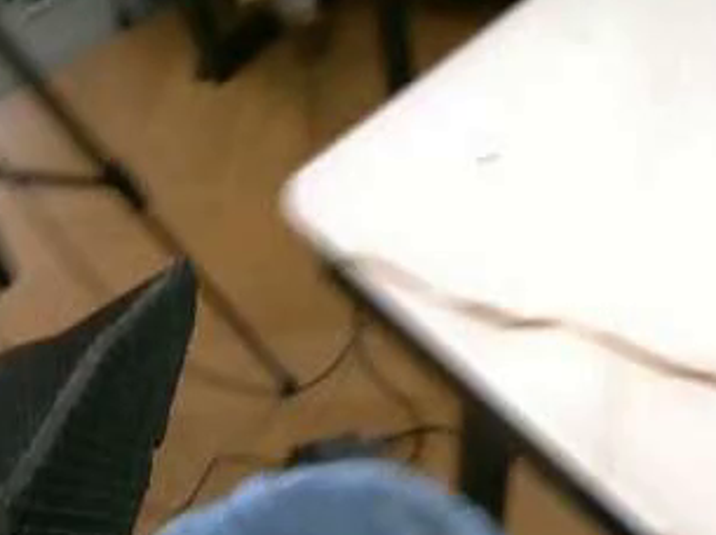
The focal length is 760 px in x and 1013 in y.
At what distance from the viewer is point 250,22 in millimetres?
2281

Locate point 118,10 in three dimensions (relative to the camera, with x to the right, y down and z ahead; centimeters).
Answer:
(-78.9, -64.3, 263.8)

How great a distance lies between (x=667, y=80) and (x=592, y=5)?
0.098 metres

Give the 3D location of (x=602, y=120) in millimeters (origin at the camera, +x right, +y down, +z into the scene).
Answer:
(149, -68, 454)

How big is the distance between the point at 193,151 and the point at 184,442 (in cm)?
78.6

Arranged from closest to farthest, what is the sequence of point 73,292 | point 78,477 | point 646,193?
point 78,477
point 646,193
point 73,292

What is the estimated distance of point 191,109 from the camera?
216.9cm

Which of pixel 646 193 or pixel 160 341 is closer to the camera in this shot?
pixel 160 341

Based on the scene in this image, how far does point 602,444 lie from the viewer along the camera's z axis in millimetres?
315

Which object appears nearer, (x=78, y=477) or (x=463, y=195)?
(x=78, y=477)

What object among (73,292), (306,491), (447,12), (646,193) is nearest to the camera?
(306,491)

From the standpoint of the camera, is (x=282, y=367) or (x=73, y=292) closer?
(x=282, y=367)

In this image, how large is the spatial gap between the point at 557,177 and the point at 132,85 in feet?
6.844

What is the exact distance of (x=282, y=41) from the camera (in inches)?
91.35

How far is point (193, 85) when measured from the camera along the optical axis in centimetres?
225.9

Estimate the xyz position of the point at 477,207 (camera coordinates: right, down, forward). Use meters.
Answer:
(0.068, -0.026, 0.429)

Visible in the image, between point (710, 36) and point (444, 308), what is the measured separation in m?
0.251

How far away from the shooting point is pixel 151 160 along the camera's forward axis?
6.702 feet

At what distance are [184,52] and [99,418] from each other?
241.6 centimetres

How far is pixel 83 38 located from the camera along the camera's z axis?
259.2 cm

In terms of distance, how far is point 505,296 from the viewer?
0.382m

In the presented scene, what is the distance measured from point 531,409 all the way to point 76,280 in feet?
5.270

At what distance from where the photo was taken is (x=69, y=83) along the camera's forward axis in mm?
2437
